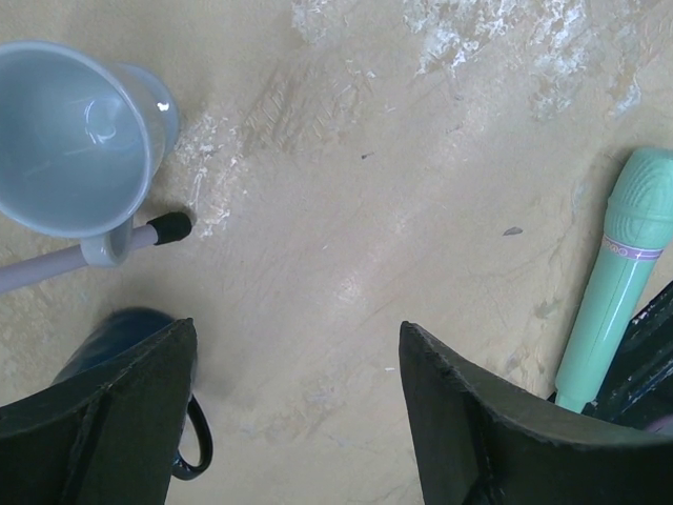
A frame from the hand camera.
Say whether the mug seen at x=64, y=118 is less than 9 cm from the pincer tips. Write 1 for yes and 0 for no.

0

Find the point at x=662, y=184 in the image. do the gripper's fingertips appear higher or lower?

lower

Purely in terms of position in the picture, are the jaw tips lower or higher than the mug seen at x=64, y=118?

lower

